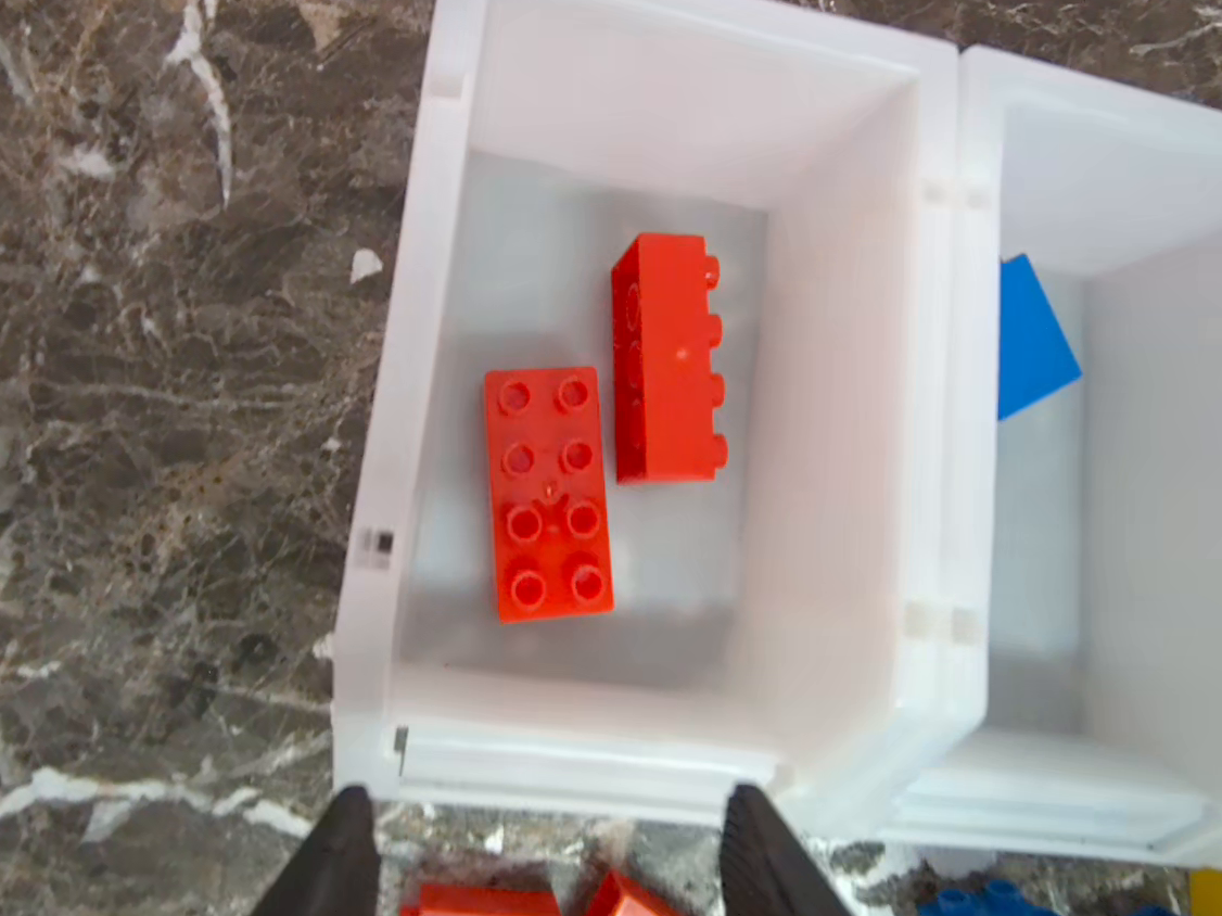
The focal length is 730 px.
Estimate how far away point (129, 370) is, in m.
0.208
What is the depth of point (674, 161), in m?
0.217
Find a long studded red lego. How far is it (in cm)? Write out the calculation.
Location: (671, 445)
Edges: (665, 234), (672, 481)
Size in the image = sqrt((672 - 665)**2 + (481 - 234)**2) = 247 px
Actual size ~ 6.4 cm
Distance = focal length * actual size / size in the image = 730 * 6.4 / 247 = 18.9 cm
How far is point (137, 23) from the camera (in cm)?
22.1
